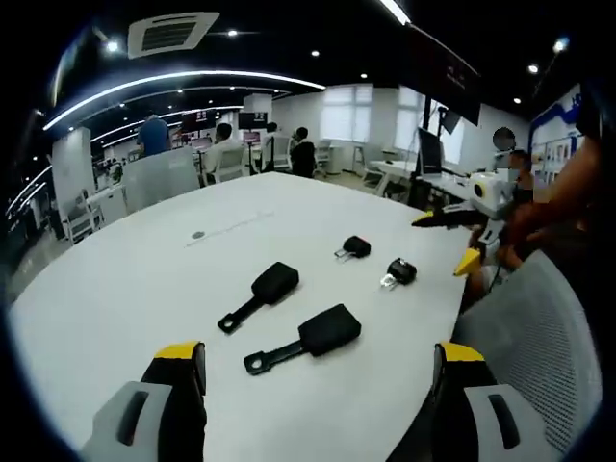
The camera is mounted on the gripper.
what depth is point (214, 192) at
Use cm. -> Close to 75.9 centimetres.
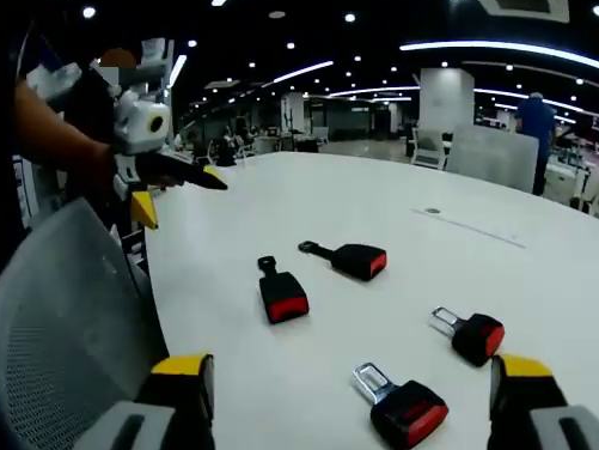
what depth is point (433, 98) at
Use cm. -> Close to 398.6 centimetres.
